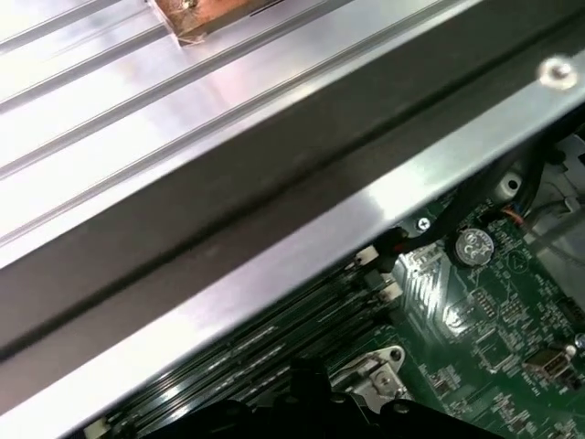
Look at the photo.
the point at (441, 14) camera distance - 26cm
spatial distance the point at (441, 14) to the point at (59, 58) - 26cm
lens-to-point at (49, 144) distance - 22cm
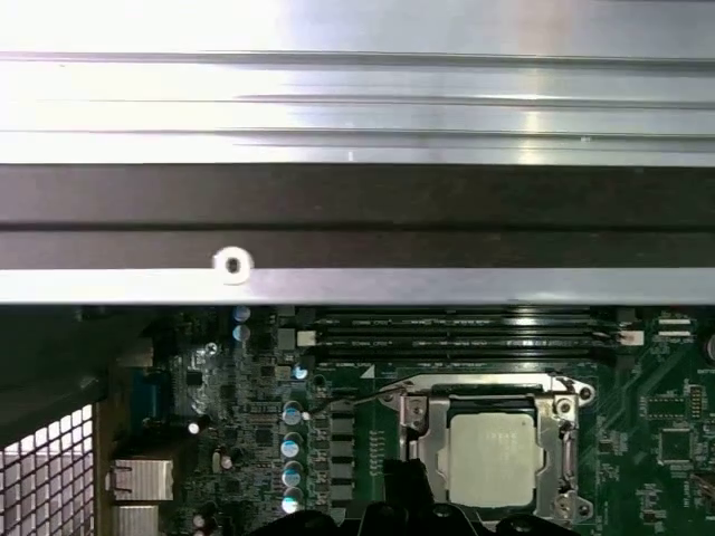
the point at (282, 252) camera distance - 6cm
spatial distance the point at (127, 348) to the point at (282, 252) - 15cm
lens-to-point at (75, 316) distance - 11cm
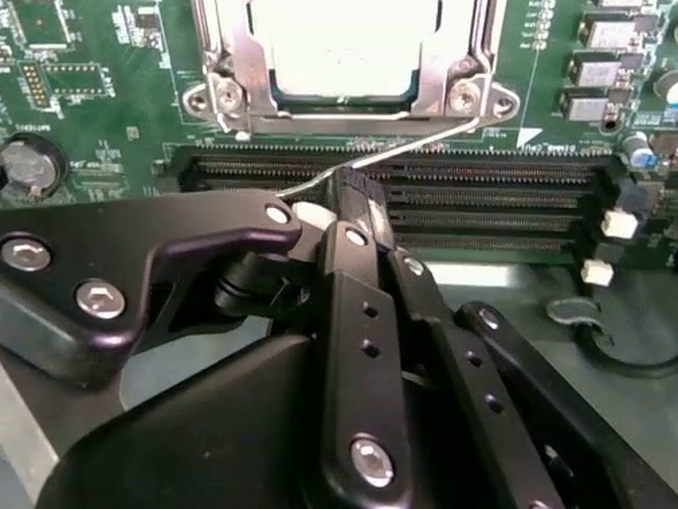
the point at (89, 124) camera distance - 18cm
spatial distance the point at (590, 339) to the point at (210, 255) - 14cm
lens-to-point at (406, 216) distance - 19cm
